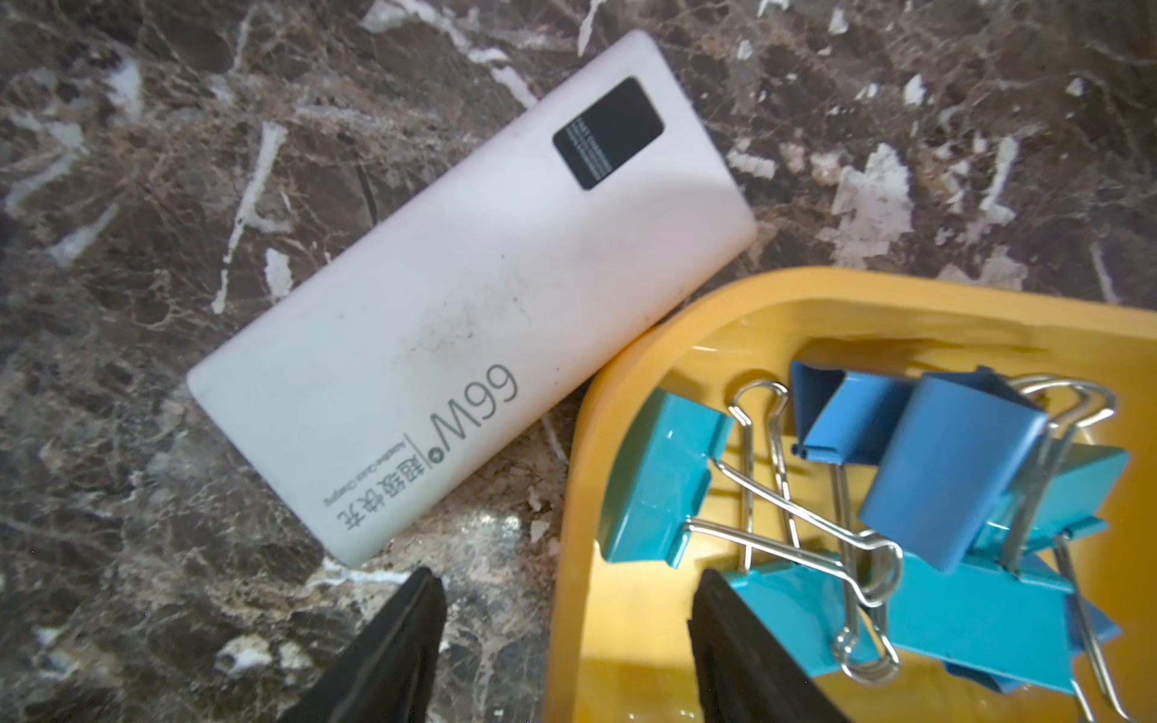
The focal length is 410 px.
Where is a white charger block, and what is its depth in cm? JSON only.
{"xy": [416, 355], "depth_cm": 10.4}
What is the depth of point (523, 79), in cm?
12.9
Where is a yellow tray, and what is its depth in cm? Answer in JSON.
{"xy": [633, 684], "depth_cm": 14.8}
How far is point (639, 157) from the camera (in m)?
0.110
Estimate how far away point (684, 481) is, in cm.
12.6
